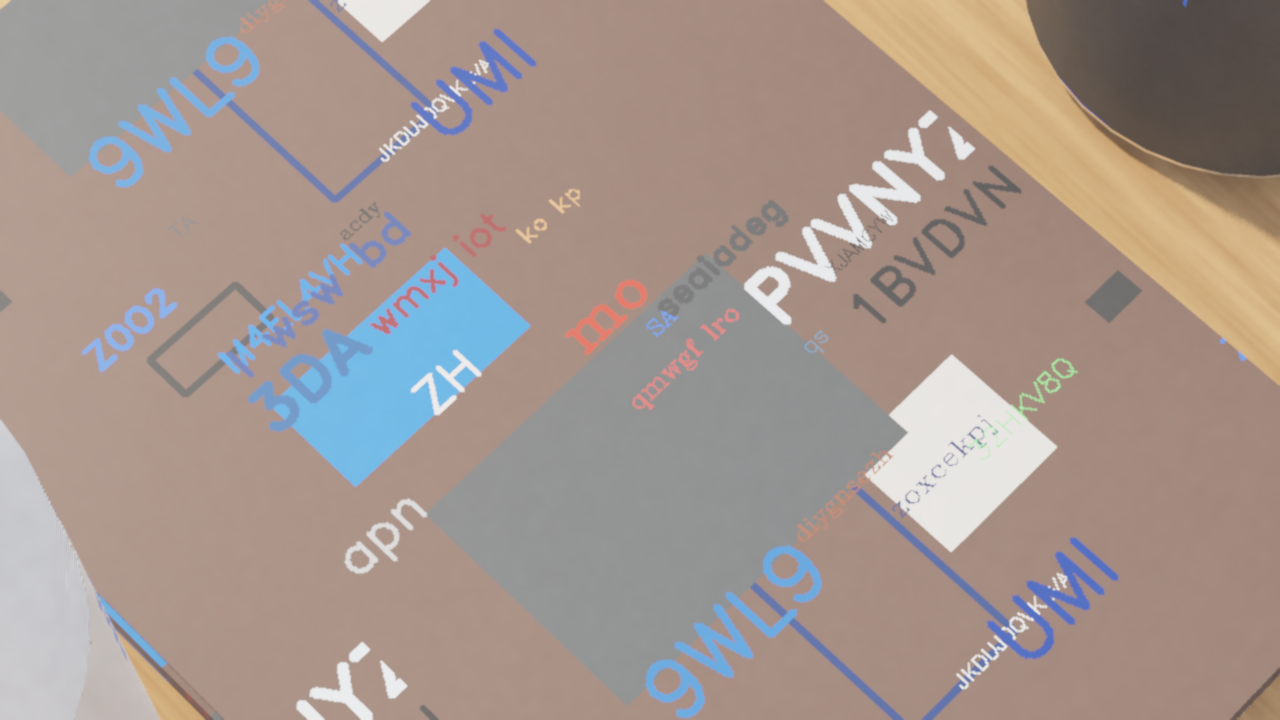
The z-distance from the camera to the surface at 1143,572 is 50.9 centimeters.
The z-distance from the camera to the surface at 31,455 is 51.9 centimeters.
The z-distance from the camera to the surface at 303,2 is 55.0 centimeters.
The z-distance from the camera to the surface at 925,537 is 51.1 centimeters.
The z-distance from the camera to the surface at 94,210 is 53.5 centimeters.
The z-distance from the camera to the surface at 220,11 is 54.9 centimeters.
